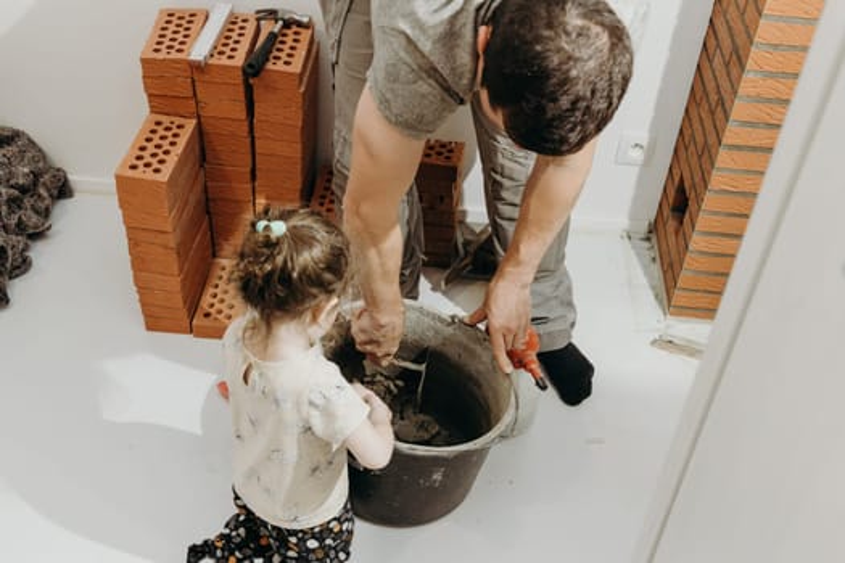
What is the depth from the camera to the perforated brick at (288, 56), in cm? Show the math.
Edge pixels: (270, 21), (270, 89)
True size parallel to the image plane ≈ 14.1 cm
Apparent size = 89 - 21 = 68 px
Focal length ≈ 960 px
Distance from the camera = focal length · true size / apparent size = 960 · 14.1 / 68 = 199.1 cm
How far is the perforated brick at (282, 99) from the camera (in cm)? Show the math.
Edge pixels: (312, 44), (312, 120)
True size parallel to the image plane ≈ 15.8 cm
Apparent size = 120 - 44 = 76 px
Distance from the camera = focal length · true size / apparent size = 960 · 15.8 / 76 = 199.6 cm
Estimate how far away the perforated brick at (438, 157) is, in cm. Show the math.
Edge pixels: (421, 160), (463, 160)
True size parallel to the image plane ≈ 9.5 cm
Apparent size = 463 - 421 = 42 px
Distance from the camera = focal length · true size / apparent size = 960 · 9.5 / 42 = 217.1 cm
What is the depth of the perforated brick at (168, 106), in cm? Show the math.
Edge pixels: (147, 104), (197, 108)
True size parallel to the image plane ≈ 10.3 cm
Apparent size = √((197 - 147)² + (108 - 104)²) = 50 px
Distance from the camera = focal length · true size / apparent size = 960 · 10.3 / 50 = 197.8 cm
